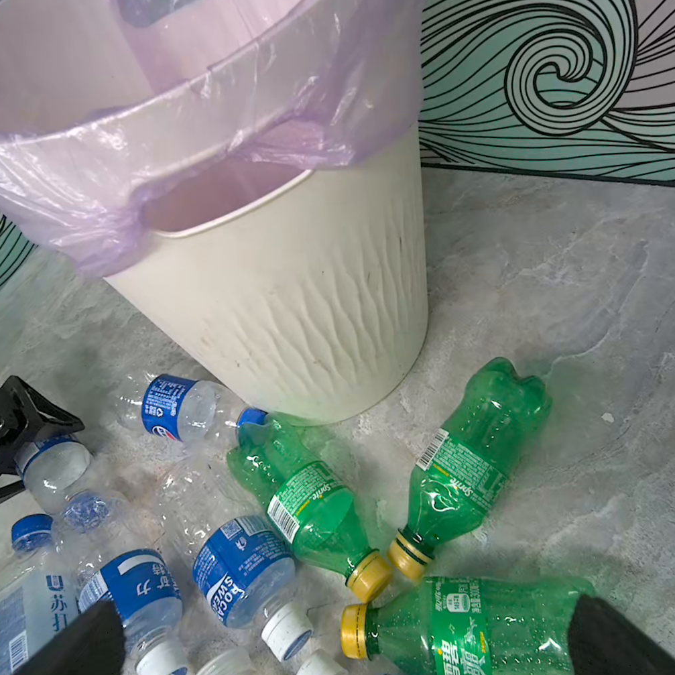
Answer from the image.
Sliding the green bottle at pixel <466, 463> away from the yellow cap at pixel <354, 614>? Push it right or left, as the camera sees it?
right

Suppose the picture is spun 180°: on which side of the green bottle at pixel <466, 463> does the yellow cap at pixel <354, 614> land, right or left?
right

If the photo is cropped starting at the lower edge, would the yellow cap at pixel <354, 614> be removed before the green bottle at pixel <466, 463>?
yes

